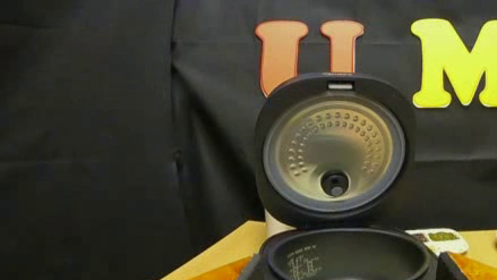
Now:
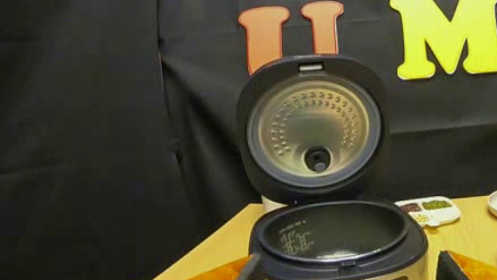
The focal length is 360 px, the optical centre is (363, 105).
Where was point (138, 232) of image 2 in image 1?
[128, 239]
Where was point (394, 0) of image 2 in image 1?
[415, 26]
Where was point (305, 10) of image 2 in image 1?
[324, 28]
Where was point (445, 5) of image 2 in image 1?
[466, 34]
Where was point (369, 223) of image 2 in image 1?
[386, 254]
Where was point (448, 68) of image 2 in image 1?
[464, 99]
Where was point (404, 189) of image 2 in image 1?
[412, 219]
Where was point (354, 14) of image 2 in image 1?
[374, 36]
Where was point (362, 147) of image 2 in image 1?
[382, 175]
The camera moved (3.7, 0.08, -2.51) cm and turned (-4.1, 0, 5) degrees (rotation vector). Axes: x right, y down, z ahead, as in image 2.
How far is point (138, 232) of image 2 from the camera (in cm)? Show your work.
Match in image 1: (128, 239)
Lens distortion: too large to triangulate
Depth by eye: about 84.1 cm
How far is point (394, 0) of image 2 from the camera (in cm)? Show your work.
Match in image 1: (415, 26)
Lens distortion: too large to triangulate
Depth by eye: about 104.1 cm
